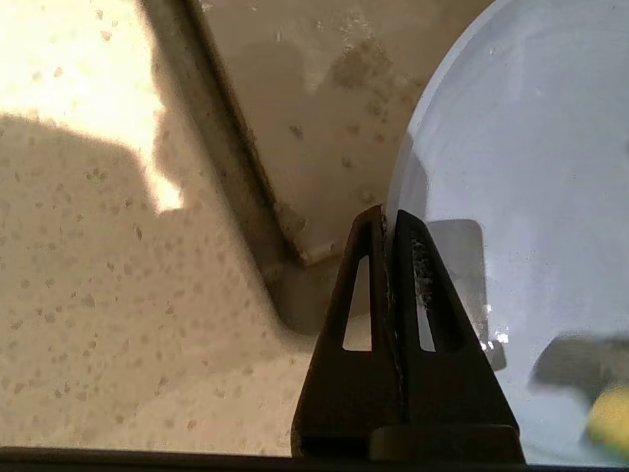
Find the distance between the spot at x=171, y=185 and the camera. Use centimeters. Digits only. 15.6
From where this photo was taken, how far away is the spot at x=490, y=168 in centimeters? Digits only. 13.9
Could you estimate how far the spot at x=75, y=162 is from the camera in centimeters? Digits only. 15.3
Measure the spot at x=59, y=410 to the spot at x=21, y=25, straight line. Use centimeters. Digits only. 13.2
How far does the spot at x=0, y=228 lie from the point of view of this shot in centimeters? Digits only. 15.0
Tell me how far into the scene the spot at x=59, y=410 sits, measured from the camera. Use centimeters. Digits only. 15.0
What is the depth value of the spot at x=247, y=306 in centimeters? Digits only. 15.7
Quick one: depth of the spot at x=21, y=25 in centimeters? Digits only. 15.2
